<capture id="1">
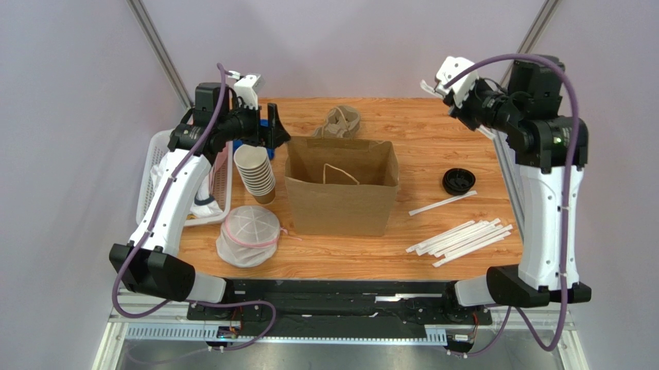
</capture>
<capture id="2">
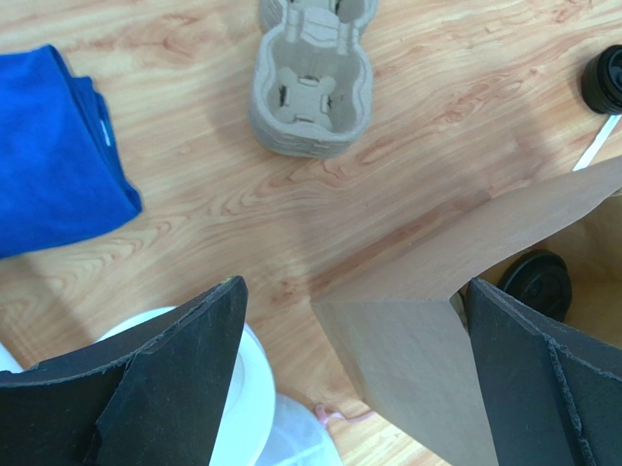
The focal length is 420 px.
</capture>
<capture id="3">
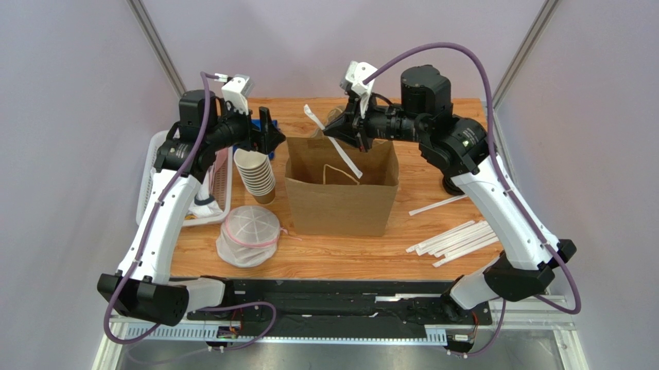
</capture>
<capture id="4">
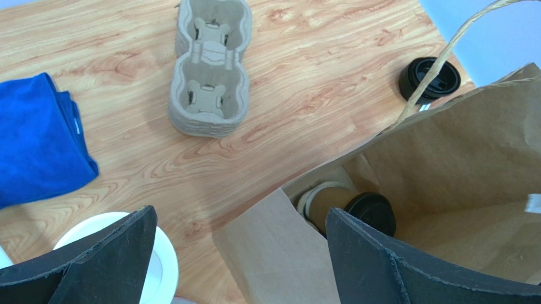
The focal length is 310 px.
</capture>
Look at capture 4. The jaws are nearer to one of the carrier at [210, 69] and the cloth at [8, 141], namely the carrier.
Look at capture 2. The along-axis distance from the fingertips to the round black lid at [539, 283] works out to 5 in.
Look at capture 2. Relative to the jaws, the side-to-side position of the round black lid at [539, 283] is 6 in right.
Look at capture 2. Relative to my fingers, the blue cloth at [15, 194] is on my left.
